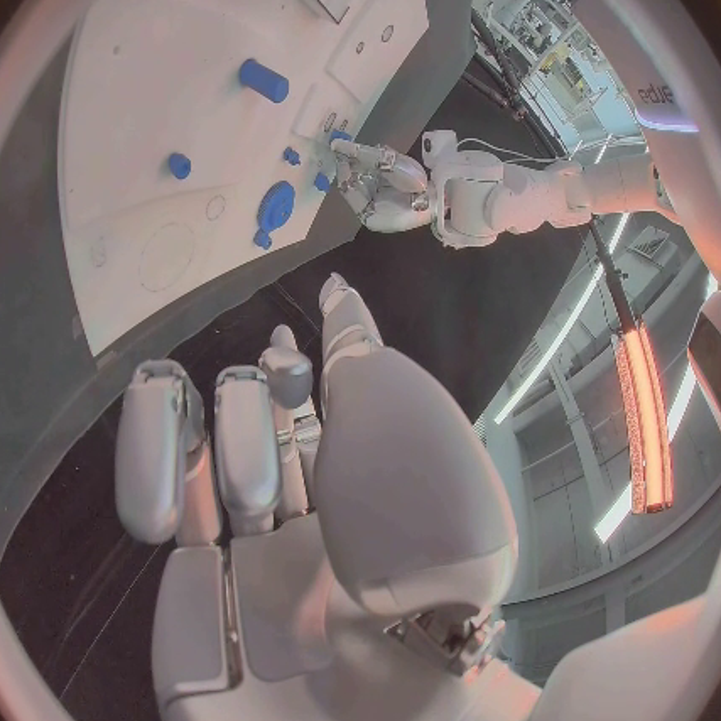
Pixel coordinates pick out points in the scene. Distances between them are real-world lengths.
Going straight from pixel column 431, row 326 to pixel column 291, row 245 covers 85 centimeters.
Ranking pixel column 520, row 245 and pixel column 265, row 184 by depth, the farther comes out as pixel column 520, row 245.
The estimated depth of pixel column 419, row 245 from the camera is 101 centimeters.
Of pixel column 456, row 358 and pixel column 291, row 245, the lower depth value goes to pixel column 291, row 245.
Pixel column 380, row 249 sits 102 centimeters from the camera.
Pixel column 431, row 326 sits 111 centimeters from the camera.
